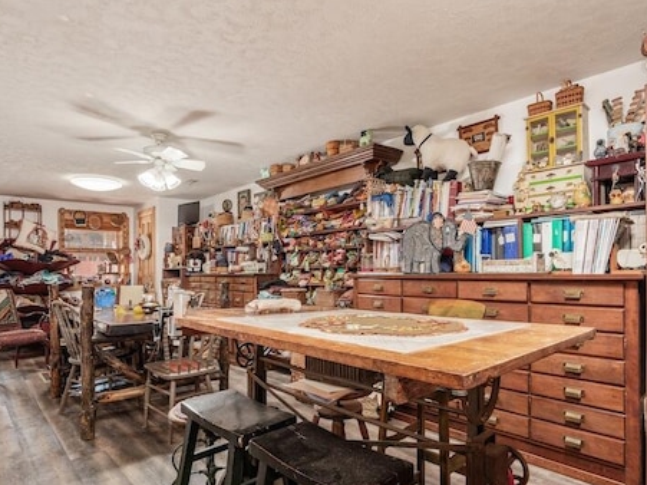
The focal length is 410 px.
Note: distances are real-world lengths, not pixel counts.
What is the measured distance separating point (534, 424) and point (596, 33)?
7.25 ft

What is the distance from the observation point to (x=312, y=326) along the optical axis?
1529mm

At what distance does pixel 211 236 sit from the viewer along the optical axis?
632cm

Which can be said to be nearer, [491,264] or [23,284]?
[491,264]

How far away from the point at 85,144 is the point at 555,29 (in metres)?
4.09

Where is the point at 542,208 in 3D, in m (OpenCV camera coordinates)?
(1.43, -0.21, 2.63)

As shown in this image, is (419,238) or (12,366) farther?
(12,366)

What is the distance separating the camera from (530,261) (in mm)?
2451

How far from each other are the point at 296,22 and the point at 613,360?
7.89 ft

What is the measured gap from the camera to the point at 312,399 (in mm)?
1922

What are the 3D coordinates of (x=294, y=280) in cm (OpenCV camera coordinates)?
(-32, 45, 473)

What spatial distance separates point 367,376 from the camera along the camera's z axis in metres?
1.69

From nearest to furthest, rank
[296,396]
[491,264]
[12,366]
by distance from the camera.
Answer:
[296,396]
[491,264]
[12,366]

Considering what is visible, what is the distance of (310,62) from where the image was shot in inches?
103

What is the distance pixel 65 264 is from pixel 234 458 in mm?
6532

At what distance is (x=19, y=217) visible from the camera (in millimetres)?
6914

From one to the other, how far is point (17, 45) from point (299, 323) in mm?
2276

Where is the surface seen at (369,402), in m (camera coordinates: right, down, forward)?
(0.32, 1.12, 2.78)

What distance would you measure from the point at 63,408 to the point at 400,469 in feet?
11.2

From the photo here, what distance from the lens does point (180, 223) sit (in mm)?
6957

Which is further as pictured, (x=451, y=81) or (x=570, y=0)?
(x=451, y=81)

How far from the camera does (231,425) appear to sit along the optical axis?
1.43 metres

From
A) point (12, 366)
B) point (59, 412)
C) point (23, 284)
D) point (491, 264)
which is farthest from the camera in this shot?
point (23, 284)
